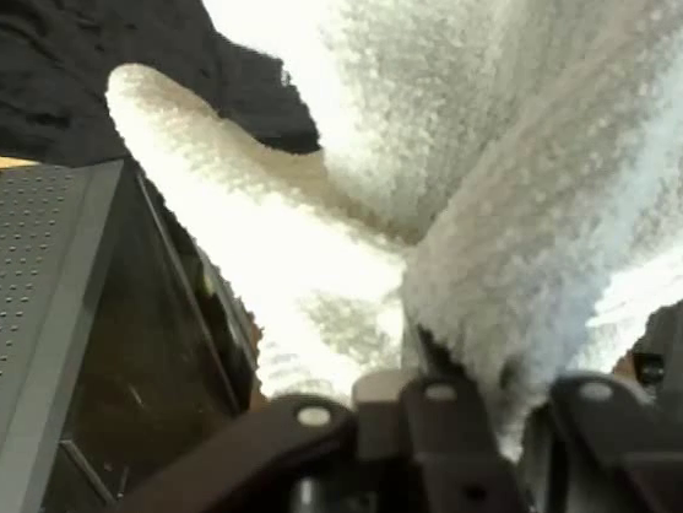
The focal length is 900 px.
Of pixel (372,10) and pixel (515,507), which has the smaller depth? Answer: Pixel (515,507).
Is pixel (525,64) nearer to the point the photo was taken from than pixel (633,129)? Answer: No.
Tell me the distance between the camera and pixel (601,87). No need to be exact. Answer: ~6 inches.
What's the depth of pixel (161,491) in this frame? No need to be exact. Answer: ~4 inches.
What depth would a depth sensor at the camera report for pixel (202,496)? No need to be exact. Answer: ~4 inches.
If you stretched a string from pixel (372,10) straight to pixel (633,129), how long would it be? No need to be exact. Answer: ~2 inches.
Pixel (601,87) and pixel (161,491): distance? No need to be exact. Answer: ~4 inches.
